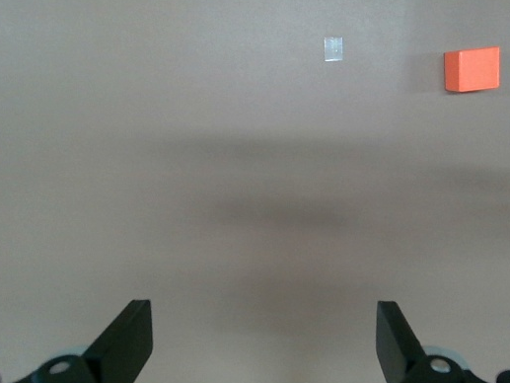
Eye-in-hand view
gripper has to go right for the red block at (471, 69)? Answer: Yep
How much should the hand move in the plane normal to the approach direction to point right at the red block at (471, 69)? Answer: 231 millimetres right and 152 millimetres up
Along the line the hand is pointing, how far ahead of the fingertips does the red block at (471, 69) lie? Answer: 313 millimetres
